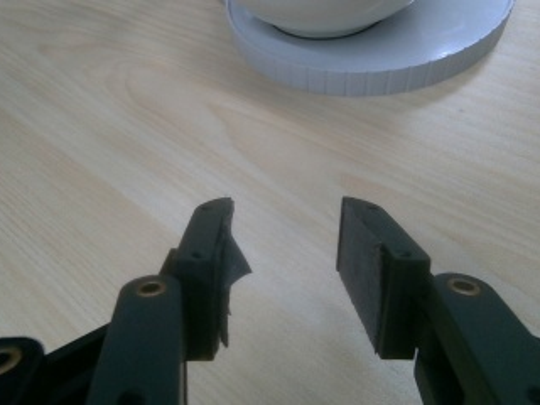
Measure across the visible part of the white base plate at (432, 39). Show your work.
Physical size: about 13.4 cm
Edges: (238, 48), (491, 48)
Apparent size = 491 - 238 = 253 px
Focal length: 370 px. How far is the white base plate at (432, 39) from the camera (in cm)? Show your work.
Depth = focal length * physical size / apparent size = 370 * 13.4 / 253 = 19.6 cm
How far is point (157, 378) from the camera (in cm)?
4.9
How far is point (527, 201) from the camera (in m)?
0.144
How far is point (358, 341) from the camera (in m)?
0.126
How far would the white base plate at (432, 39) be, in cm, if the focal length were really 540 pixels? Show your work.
Depth = focal length * physical size / apparent size = 540 * 13.4 / 253 = 28.6 cm
